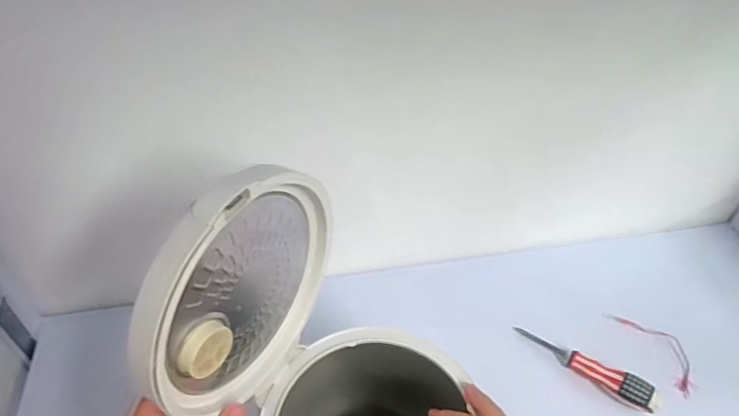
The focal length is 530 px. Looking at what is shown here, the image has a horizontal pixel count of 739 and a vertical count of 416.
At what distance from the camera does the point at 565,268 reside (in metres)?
0.859

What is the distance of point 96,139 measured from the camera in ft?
2.277

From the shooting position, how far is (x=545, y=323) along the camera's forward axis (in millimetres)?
831

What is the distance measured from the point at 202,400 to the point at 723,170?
0.874 metres

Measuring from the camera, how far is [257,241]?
0.404 m

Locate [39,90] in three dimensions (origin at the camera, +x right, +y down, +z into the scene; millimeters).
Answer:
(-398, -142, 630)

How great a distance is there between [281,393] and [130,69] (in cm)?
48.9

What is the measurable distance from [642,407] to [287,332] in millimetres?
470

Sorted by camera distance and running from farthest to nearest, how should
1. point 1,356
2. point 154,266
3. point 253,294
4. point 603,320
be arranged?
point 603,320
point 1,356
point 253,294
point 154,266

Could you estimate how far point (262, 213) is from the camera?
396mm

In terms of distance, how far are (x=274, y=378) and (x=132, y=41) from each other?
494 millimetres

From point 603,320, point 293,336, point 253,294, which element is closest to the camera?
point 253,294

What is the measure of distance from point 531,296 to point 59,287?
0.701m

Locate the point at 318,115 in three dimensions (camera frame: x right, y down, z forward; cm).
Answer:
(-8.7, -15.6, 88.3)

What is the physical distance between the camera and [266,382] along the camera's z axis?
483mm

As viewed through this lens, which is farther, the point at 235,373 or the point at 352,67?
the point at 352,67

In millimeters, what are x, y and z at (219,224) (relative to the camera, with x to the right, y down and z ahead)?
(-97, 11, 337)

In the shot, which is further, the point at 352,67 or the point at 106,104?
the point at 352,67

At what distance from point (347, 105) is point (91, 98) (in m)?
0.386

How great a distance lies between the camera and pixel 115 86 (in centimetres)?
70.0

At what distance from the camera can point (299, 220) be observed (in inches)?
17.78

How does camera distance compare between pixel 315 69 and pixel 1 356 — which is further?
pixel 315 69

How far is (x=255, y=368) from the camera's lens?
1.530 feet
